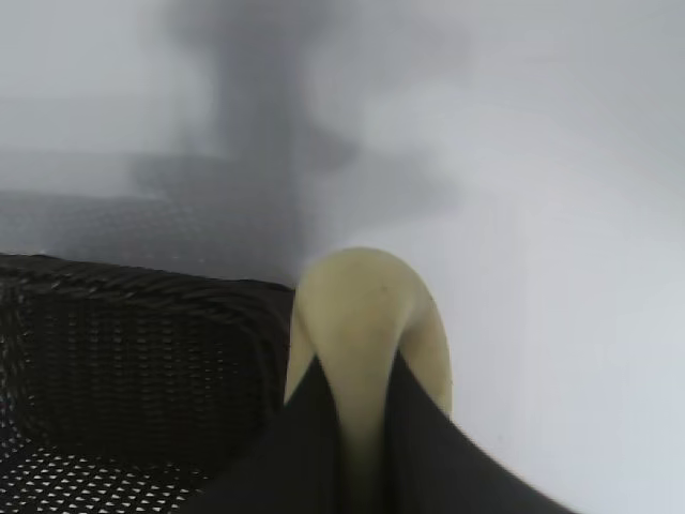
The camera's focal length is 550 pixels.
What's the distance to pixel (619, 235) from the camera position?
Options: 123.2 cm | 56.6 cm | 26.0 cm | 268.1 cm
26.0 cm
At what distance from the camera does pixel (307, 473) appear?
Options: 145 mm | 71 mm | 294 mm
71 mm
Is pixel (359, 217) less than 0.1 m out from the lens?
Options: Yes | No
No
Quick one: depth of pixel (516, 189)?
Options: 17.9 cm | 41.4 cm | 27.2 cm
27.2 cm
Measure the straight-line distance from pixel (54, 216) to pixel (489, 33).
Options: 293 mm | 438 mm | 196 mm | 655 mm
293 mm
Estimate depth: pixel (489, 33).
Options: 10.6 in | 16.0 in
10.6 in
